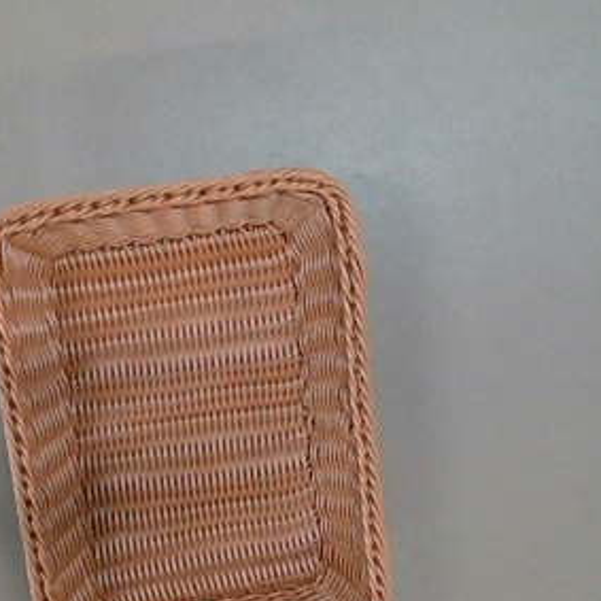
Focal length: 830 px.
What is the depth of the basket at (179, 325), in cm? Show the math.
Real span ≈ 24.0 cm
Edges: (12, 457), (370, 408)
Apparent span = √((370 - 12)² + (457 - 408)²) = 361 px
Depth = focal length · real span / apparent span = 830 · 24.0 / 361 = 55.2 cm
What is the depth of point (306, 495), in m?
0.614
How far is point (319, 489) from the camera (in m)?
0.608
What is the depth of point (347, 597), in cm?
60.4
